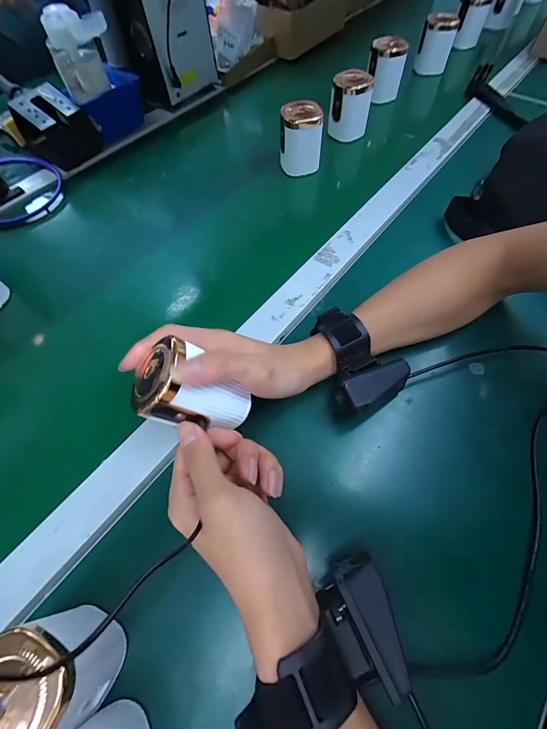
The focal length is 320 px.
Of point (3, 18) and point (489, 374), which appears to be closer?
point (489, 374)

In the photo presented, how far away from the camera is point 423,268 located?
0.307m

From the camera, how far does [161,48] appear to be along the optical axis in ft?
1.590

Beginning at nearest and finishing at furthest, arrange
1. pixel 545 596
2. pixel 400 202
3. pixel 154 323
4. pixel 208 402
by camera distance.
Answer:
pixel 208 402
pixel 545 596
pixel 400 202
pixel 154 323

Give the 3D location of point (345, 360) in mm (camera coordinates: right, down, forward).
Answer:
(63, -4, 278)

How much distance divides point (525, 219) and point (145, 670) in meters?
0.560

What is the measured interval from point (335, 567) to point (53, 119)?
0.628m

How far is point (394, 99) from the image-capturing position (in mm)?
578

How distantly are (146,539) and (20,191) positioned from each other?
0.518m

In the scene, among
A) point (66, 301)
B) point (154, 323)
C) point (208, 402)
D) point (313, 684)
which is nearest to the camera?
point (313, 684)

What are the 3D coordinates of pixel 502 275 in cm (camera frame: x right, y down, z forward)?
(20.8, -8.1, 29.0)

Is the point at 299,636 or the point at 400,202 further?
the point at 400,202

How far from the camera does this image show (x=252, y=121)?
69.2 centimetres

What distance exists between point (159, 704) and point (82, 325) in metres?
0.661

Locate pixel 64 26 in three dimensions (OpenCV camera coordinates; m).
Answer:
(-0.273, -0.441, 0.417)

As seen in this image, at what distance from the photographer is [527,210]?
1.227ft

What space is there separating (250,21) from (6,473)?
0.986 m

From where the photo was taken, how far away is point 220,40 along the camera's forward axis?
0.597 m

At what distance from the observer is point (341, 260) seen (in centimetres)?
38.0

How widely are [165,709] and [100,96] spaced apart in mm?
701

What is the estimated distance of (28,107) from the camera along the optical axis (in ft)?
1.460

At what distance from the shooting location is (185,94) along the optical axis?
1.856 feet

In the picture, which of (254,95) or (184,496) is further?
(254,95)
